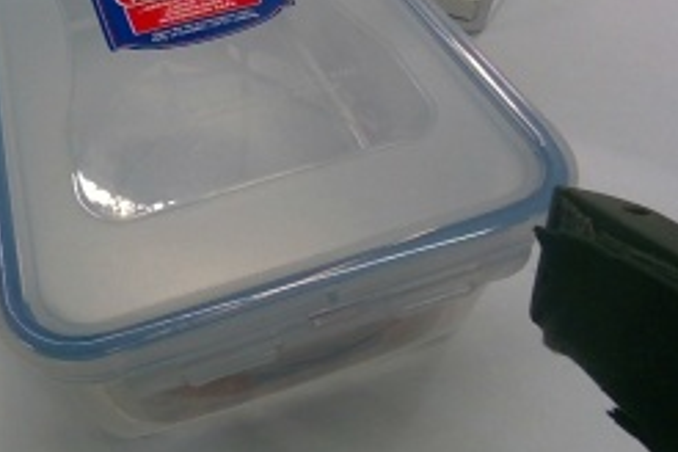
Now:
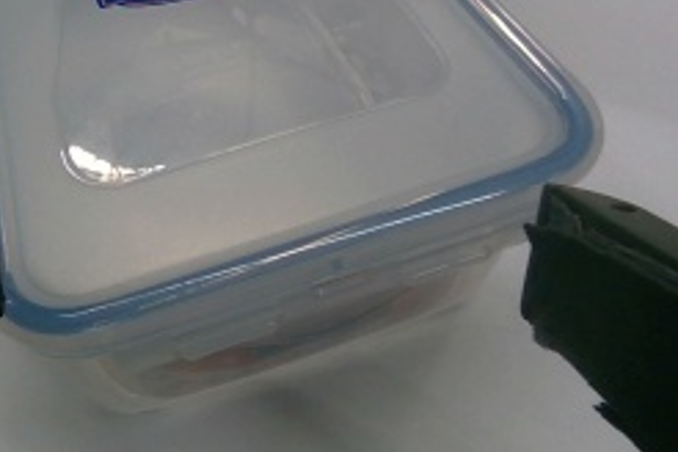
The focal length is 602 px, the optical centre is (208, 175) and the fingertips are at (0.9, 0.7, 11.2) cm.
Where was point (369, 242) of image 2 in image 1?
[363, 277]
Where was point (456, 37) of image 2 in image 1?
[442, 84]
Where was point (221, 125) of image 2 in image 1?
[225, 163]
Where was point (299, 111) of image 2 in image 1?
[296, 151]
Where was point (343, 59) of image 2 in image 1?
[338, 103]
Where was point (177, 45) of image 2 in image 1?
[183, 87]
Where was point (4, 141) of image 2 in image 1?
[19, 174]
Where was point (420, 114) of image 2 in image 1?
[409, 156]
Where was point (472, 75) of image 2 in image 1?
[457, 120]
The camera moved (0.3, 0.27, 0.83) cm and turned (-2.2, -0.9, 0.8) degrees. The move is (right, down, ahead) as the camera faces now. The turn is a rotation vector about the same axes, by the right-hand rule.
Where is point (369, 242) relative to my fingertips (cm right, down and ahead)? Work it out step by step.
In image 1: (363, 277)
Lens distortion: small
Without the rotation = (363, 277) rotated by (2.2, 0.9, -0.8) degrees = (373, 252)
Shift in y = 252 - 242 = 10 px
Pixels from centre = 252 - 175 = 77 px
Depth = (focal length * move down - pixels from centre * move ahead) / shift = (602 * 0.27 - 77 * 0.83) / 10 = (162.54 - 63.91) / 10 = 98.63 / 10 = 9.9 cm
Right of the camera = (x - centre x) * depth / focal length = (369 - 208) * 9.9 / 602 = 2.6 cm
Down from the camera = (y - centre y) * depth / focal length = (242 - 175) * 9.9 / 602 = 1.1 cm
Offset = (right, down, depth) - fingertips = (2.6, 1.1, 9.9) - (0.9, 0.7, 11.2) = (1.7, 0.4, -1.3) cm
If I closed now, would that point be between the fingertips? yes
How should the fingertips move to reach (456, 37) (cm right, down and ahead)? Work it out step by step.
In image 1: (442, 84)
Lens distortion: small
Without the rotation = (442, 84) rotated by (2.2, 0.9, -0.8) degrees = (453, 56)
Shift in y = 56 - 37 = 19 px
Pixels from centre = 56 - 175 = -119 px
Depth = (focal length * move down - pixels from centre * move ahead) / shift = (602 * 0.27 - (-119) * 0.83) / 19 = (162.54 - (-98.77)) / 19 = 261.31 / 19 = 13.8 cm
Right of the camera = (x - centre x) * depth / focal length = (456 - 208) * 13.8 / 602 = 5.7 cm
Down from the camera = (y - centre y) * depth / focal length = (37 - 175) * 13.8 / 602 = -3.2 cm
Offset = (right, down, depth) - fingertips = (5.7, -3.2, 13.8) - (0.9, 0.7, 11.2) = (4.8, -3.9, 2.6) cm
If I closed now, would that point be between the fingertips? no
